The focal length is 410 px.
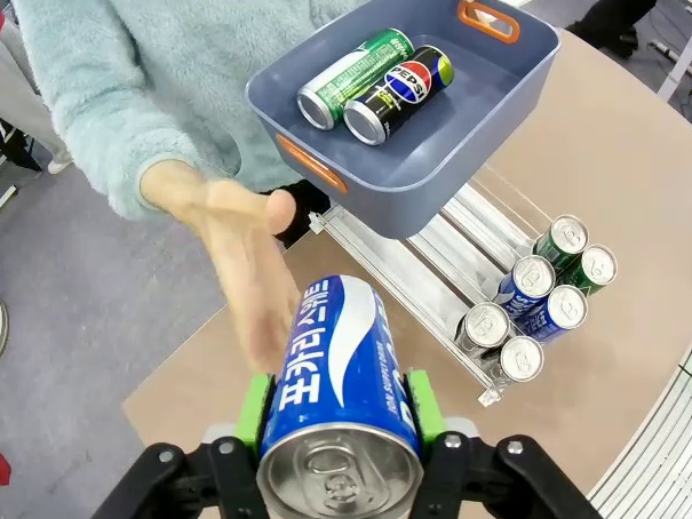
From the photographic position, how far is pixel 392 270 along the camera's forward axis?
0.607 meters

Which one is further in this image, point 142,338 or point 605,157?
point 142,338

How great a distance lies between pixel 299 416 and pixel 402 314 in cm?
49.2

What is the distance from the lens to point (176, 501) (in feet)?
0.298

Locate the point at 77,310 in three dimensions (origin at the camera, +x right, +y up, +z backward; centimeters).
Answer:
(-125.8, -23.5, -163.9)

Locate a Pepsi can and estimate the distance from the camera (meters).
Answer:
(399,90), 0.373 meters

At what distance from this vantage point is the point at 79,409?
57.77 inches

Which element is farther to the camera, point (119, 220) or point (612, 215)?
point (119, 220)

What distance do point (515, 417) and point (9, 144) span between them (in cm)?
252.6

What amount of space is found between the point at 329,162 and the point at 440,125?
6.31 inches

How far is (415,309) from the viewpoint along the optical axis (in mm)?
582

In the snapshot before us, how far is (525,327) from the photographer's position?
50.6 centimetres

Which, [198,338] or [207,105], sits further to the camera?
[198,338]

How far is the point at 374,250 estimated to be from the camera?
0.620 meters

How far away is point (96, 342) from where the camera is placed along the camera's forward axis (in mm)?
1574

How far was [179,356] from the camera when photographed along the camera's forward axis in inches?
23.80

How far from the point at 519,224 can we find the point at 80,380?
1.811 meters

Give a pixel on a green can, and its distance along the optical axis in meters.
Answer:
(351,78), 0.385 meters

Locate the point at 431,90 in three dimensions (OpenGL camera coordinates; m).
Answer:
(0.087, 0.172, -0.391)
